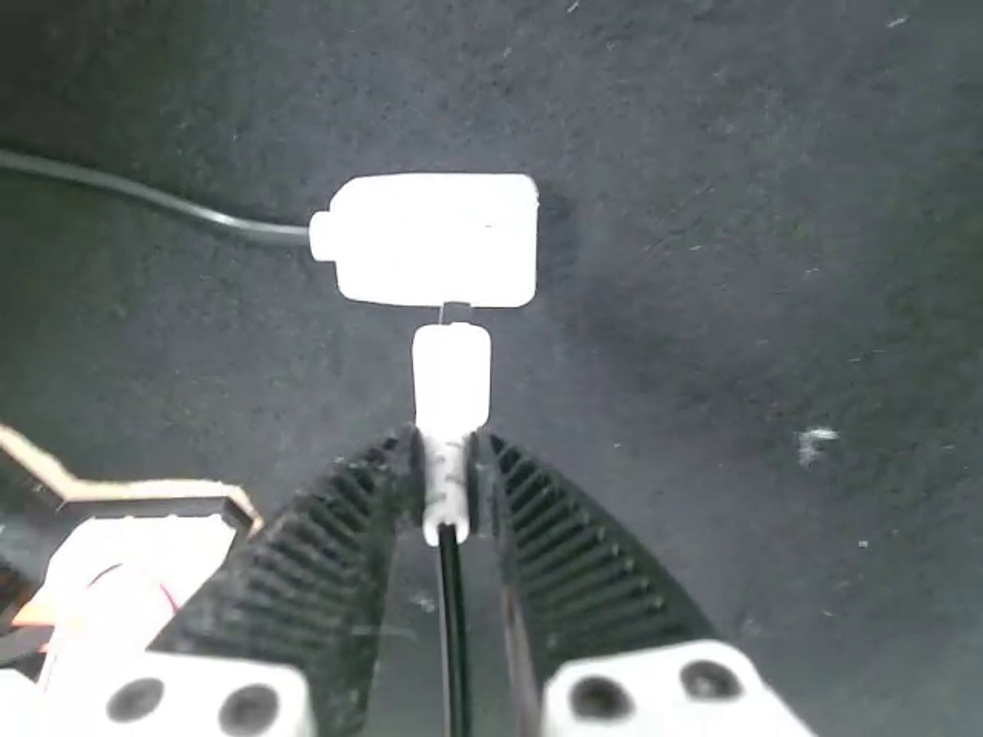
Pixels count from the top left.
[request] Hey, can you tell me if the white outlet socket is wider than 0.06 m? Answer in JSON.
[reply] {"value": false}
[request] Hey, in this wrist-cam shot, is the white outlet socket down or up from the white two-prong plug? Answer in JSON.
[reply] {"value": "up"}
